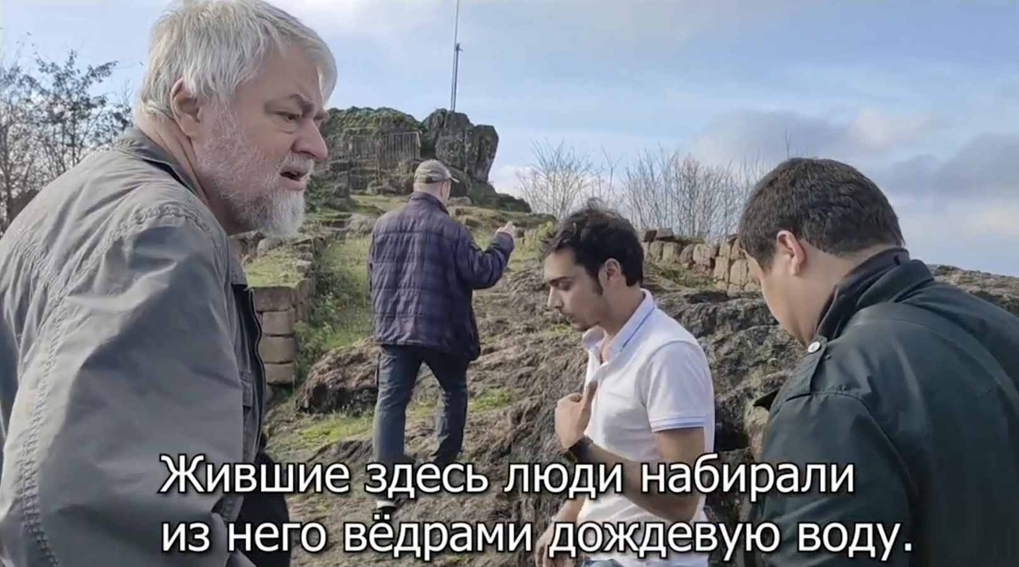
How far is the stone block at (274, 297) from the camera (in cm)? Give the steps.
Edge pixels: (253, 299), (295, 297)
Actual size ≈ 40.8 cm
Size in pixels = sqrt((295 - 253)^2 + (299 - 297)^2) = 42 px
Focal length ≈ 940 px
Distance from the camera = focal length * actual size / size in pixels = 940 * 40.8 / 42 = 913.1 cm
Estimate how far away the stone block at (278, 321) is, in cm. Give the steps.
Edge pixels: (261, 321), (295, 321)
Actual size ≈ 33.3 cm
Size in pixels = 295 - 261 = 34 px
Distance from the camera = focal length * actual size / size in pixels = 940 * 33.3 / 34 = 920.6 cm
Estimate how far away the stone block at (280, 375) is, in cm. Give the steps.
Edge pixels: (265, 373), (296, 373)
Actual size ≈ 29.4 cm
Size in pixels = 296 - 265 = 31 px
Distance from the camera = focal length * actual size / size in pixels = 940 * 29.4 / 31 = 891.5 cm
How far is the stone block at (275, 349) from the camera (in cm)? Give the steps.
Edge pixels: (259, 349), (296, 349)
Actual size ≈ 36.5 cm
Size in pixels = 296 - 259 = 37 px
Distance from the camera = focal length * actual size / size in pixels = 940 * 36.5 / 37 = 927.3 cm
